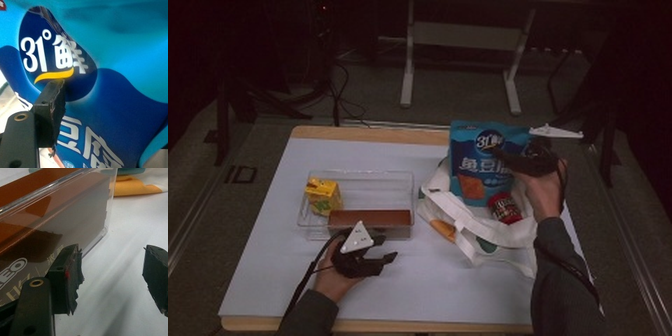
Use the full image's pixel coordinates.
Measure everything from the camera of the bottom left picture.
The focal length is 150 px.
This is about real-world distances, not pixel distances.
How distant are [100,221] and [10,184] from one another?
0.245 feet

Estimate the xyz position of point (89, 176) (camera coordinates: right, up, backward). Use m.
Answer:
(0.004, 0.049, -0.098)

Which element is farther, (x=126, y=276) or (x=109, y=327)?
(x=126, y=276)

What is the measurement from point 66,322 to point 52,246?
5.6cm

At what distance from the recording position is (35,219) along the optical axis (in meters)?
0.08

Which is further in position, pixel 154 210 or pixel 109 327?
pixel 154 210

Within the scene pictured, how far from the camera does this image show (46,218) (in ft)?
0.28

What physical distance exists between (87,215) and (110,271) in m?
0.05

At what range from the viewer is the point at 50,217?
0.09m

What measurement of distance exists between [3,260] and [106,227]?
10.9 cm

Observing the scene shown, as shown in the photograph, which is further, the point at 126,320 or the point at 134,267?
the point at 134,267

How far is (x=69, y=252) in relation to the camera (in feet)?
0.29

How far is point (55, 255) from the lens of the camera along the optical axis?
94 mm

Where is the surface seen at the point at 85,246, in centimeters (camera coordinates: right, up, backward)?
(0.2, 0.5, -13.8)

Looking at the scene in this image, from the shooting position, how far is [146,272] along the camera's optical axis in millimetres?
90

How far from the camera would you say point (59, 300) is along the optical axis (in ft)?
0.23

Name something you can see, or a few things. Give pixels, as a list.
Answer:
- clear plastic tray (19, 202)

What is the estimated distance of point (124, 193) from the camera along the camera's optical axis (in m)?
0.20
